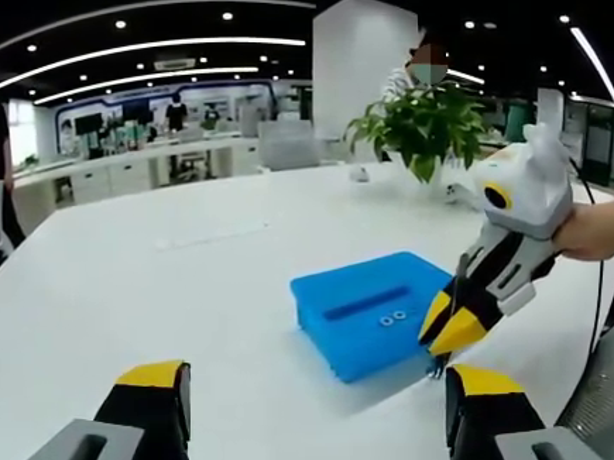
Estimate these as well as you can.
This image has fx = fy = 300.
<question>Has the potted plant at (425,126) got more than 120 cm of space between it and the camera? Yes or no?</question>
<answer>no</answer>
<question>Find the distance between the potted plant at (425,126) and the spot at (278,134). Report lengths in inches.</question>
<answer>about 64.0 in</answer>
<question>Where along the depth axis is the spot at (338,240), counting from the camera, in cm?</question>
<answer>about 54.7 cm</answer>
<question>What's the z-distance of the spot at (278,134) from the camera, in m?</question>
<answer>about 2.124 m</answer>
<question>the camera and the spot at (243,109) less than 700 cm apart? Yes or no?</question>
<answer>yes</answer>
